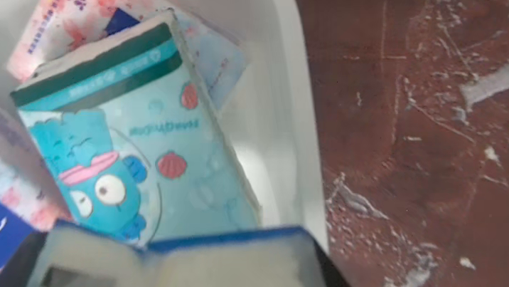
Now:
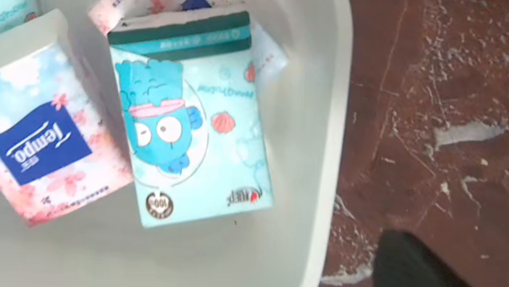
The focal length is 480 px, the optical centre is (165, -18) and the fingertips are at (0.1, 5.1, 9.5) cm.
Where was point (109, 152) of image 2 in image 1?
[60, 226]
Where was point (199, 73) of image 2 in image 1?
[126, 115]
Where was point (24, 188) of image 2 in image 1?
out of view
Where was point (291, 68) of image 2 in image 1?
[255, 66]
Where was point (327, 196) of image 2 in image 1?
[316, 216]
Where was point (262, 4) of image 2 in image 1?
out of view
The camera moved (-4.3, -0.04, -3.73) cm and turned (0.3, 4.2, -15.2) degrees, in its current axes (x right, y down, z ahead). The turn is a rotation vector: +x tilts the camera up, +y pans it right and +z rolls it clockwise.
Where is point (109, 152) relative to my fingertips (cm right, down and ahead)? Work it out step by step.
Match in image 1: (60, 226)
Lens distortion: small
With the camera's turn undone = (60, 226) rotated by (-0.3, -4.2, 15.2) degrees = (-40, 193)
Shift in x = -40 - 109 = -149 px
Pixels from centre = -40 - 165 = -205 px
Depth = (focal length · move right - pixels from centre · move ahead) / shift = (480 · (-4.3) - (-205) · (-3.73)) / (-149) = (-2064 - 764.65) / (-149) = -2828.65 / (-149) = 19.0 cm
Right of the camera ≈ -2.2 cm
Down from the camera ≈ 6.2 cm
Offset = (right, down, depth) - fingertips = (-2.2, 6.2, 19.0) - (0.1, 5.1, 9.5) = (-2.3, 1.1, 9.5) cm
Between the fingers? no
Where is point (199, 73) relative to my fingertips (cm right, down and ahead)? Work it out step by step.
Match in image 1: (126, 115)
Lens distortion: small
With the camera's turn undone = (126, 115) rotated by (-0.3, -4.2, 15.2) degrees = (56, 99)
Shift in x = 56 - 199 = -143 px
Pixels from centre = 56 - 165 = -109 px
Depth = (focal length · move right - pixels from centre · move ahead) / shift = (480 · (-4.3) - (-109) · (-3.73)) / (-143) = (-2064 - 406.57) / (-143) = -2470.57 / (-143) = 17.3 cm
Right of the camera ≈ 1.2 cm
Down from the camera ≈ 3.1 cm
Offset = (right, down, depth) - fingertips = (1.2, 3.1, 17.3) - (0.1, 5.1, 9.5) = (1.1, -2.0, 7.8) cm
Between the fingers? no
